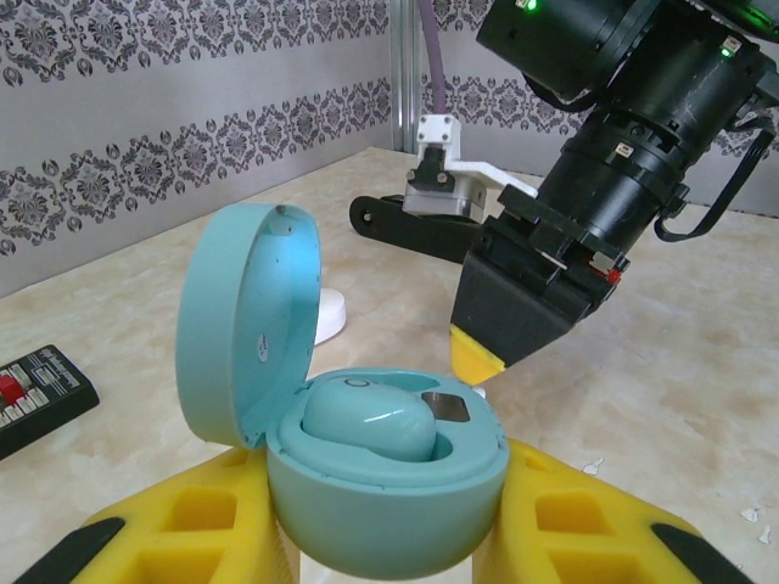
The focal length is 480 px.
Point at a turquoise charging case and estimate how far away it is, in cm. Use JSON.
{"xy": [391, 501], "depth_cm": 6.3}
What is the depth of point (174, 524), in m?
0.067
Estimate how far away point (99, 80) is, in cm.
44.8
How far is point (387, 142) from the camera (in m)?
0.830
